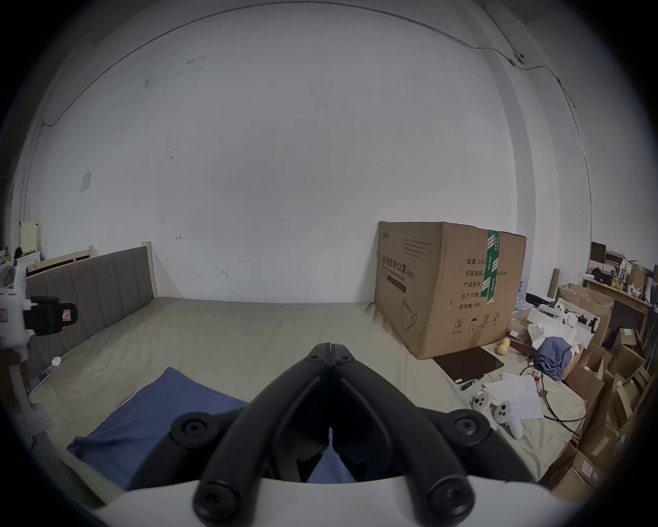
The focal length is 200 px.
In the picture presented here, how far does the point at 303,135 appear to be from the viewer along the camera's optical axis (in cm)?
99.3

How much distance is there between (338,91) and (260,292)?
53.63 inches

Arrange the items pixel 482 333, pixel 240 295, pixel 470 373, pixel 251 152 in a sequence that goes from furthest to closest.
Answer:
1. pixel 240 295
2. pixel 251 152
3. pixel 482 333
4. pixel 470 373

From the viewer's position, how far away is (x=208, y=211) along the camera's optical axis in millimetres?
1019

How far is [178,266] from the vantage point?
1.055 meters

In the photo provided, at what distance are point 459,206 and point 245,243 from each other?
1432 mm

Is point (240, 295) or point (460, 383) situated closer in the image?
point (460, 383)

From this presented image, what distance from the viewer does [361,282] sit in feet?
3.926

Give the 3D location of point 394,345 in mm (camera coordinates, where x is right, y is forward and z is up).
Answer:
(269, 736, -335)

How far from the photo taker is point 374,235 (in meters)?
1.150

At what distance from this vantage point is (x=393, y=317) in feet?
2.965

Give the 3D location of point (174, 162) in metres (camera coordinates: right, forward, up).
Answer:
(-1.013, 0.921, 0.663)

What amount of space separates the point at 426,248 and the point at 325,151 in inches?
31.35

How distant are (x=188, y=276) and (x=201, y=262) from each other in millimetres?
149

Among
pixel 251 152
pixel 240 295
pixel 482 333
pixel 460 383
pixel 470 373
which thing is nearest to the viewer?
pixel 460 383

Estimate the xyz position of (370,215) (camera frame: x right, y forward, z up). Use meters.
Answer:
(0.244, 1.123, 0.280)

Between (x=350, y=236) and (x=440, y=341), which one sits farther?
(x=350, y=236)

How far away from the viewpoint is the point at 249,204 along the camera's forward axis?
104.2 centimetres

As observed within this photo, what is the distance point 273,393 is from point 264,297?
1.161 metres

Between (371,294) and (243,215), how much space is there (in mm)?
909

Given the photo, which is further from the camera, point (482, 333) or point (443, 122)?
point (443, 122)

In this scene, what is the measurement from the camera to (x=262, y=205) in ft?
3.451

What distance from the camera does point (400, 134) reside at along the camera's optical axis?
1.032 metres
